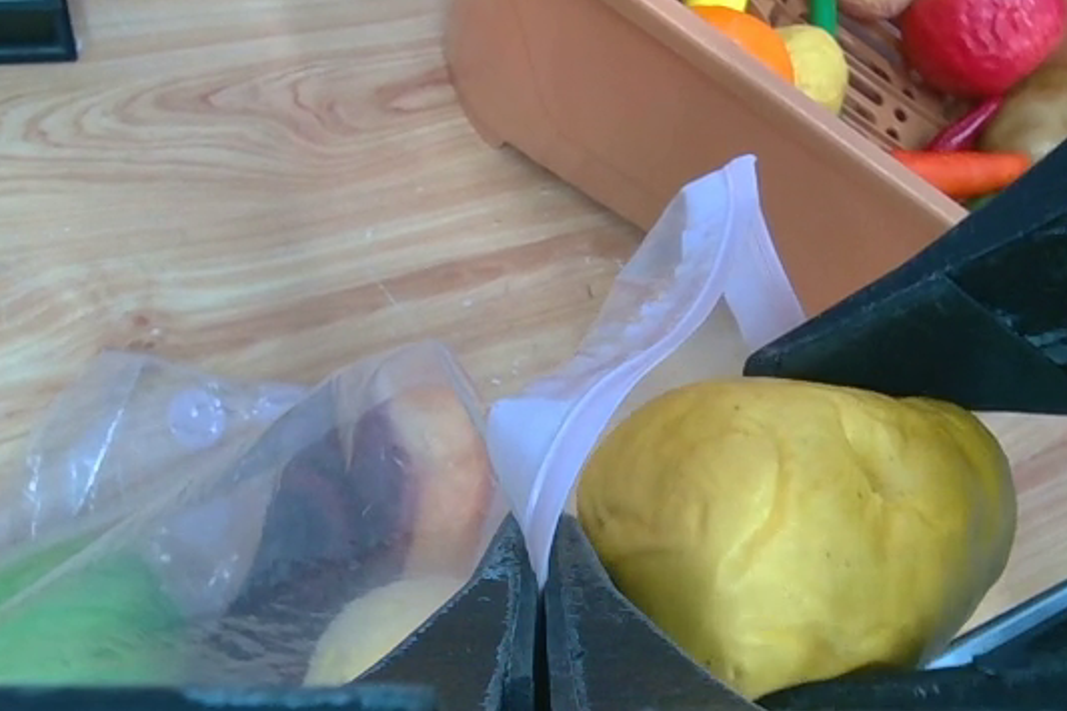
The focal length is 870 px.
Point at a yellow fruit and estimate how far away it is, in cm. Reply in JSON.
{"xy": [797, 507], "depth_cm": 12.3}
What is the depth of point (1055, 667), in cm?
10.8
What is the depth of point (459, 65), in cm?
40.3
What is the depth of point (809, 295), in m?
0.395
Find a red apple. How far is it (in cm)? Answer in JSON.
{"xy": [985, 21], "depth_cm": 44.6}
